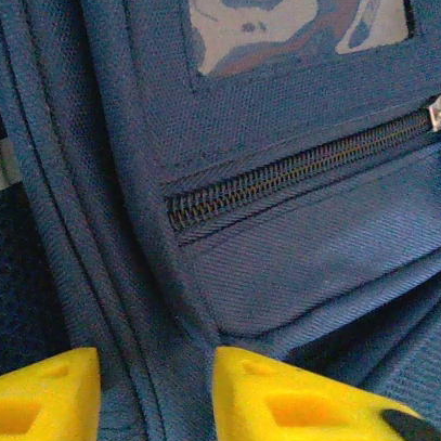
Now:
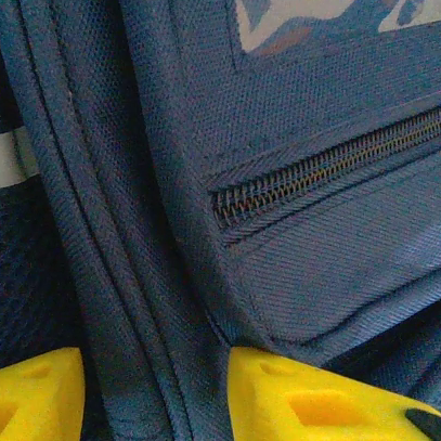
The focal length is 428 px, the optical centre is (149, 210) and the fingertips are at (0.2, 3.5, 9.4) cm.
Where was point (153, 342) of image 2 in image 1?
[125, 337]
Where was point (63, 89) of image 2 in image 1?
[41, 104]
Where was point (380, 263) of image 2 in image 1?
[333, 266]
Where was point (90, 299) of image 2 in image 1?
[68, 295]
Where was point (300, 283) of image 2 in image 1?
[253, 281]
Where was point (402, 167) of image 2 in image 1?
[350, 177]
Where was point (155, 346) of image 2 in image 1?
[127, 340]
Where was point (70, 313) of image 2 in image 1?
[51, 309]
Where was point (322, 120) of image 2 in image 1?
[272, 135]
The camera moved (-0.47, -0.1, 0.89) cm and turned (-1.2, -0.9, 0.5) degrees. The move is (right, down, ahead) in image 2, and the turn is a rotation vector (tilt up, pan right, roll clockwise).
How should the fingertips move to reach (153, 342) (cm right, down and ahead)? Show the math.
Same point in image 1: (125, 337)
Lens distortion: small
With the camera's turn undone = (125, 337) rotated by (1.2, 0.9, -0.5) degrees = (133, 327)
Parallax in x = 133 − 153 = -20 px
Pixels from centre = 133 − 149 = -16 px
Depth = (focal length × move right − pixels from centre × move ahead) / parallax = (428 × (-0.47) − (-16) × 0.89) / (-20) = (-201.16 − (-14.24)) / (-20) = -186.92 / (-20) = 9.3 cm
Right of the camera = (x − centre x) × depth / focal length = (153 − 149) × 9.3 / 428 = 0.1 cm
Down from the camera = (y − centre y) × depth / focal length = (342 − 210) × 9.3 / 428 = 2.9 cm
Offset = (right, down, depth) − fingertips = (0.1, 2.9, 9.3) − (0.2, 3.5, 9.4) = (-0.1, -0.6, -0.1) cm
Between the fingers? yes
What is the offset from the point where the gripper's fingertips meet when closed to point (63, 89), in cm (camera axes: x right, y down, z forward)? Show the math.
Same point in image 1: (41, 104)
Lens distortion: small
With the camera's turn undone = (41, 104) rotated by (1.2, 0.9, -0.5) degrees = (47, 96)
Parallax in x = 47 − 63 = -16 px
Pixels from centre = 47 − 149 = -102 px
Depth = (focal length × move right − pixels from centre × move ahead) / parallax = (428 × (-0.47) − (-102) × 0.89) / (-16) = (-201.16 − (-90.78)) / (-16) = -110.38 / (-16) = 6.9 cm
Right of the camera = (x − centre x) × depth / focal length = (63 − 149) × 6.9 / 428 = -1.4 cm
Down from the camera = (y − centre y) × depth / focal length = (89 − 210) × 6.9 / 428 = -2.0 cm
Offset = (right, down, depth) − fingertips = (-1.4, -2.0, 6.9) − (0.2, 3.5, 9.4) = (-1.6, -5.5, -2.5) cm
Between the fingers? no
